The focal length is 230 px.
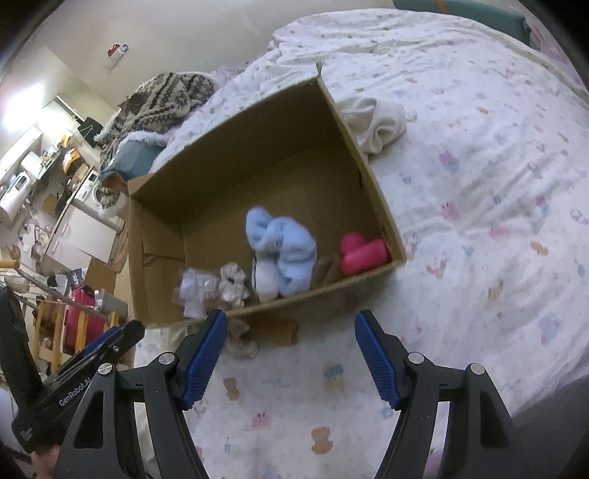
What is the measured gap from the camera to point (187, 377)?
67 millimetres

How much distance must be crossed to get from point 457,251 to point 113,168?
28.94 inches

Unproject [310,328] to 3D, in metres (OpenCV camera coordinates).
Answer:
(0.018, 0.073, 0.219)

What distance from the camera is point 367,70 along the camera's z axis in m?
0.416

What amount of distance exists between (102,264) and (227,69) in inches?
80.15

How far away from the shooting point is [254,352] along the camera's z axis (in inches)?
8.97

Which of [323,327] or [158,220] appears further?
[158,220]

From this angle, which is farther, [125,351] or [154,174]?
[154,174]

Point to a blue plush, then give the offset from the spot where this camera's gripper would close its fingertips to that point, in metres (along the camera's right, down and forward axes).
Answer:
(282, 251), offset (-0.011, -0.041, 0.080)

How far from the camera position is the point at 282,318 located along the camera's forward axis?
23.6 centimetres

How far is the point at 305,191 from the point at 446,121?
243 millimetres

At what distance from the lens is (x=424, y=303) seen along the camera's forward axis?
16.7cm

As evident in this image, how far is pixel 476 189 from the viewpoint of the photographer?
7.42 inches

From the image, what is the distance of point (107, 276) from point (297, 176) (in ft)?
7.608

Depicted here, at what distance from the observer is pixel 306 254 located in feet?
0.679

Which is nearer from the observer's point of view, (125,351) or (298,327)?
(125,351)

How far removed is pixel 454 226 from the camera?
20.0cm

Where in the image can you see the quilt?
(479,184)

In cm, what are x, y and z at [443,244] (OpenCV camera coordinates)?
(15.4, -1.1, 19.6)
